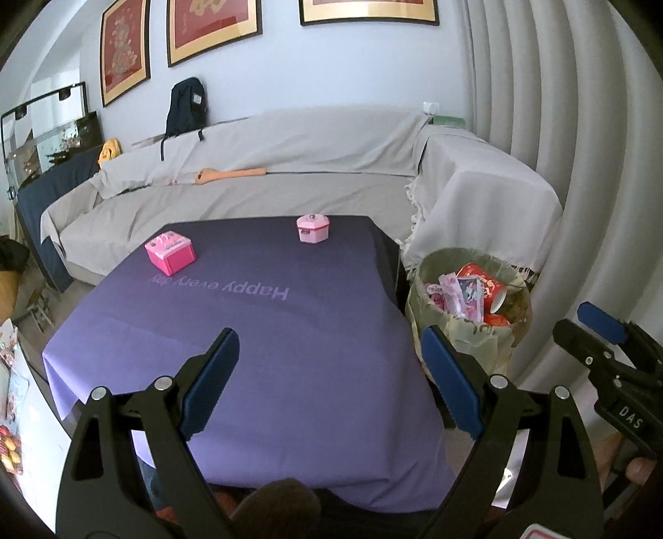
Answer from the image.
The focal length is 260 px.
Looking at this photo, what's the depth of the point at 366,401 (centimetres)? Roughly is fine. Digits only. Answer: 23
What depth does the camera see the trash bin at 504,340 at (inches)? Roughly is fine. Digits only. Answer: 11
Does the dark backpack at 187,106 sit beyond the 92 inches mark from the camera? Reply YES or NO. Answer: NO.
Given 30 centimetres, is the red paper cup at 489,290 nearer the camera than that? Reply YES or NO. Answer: NO.
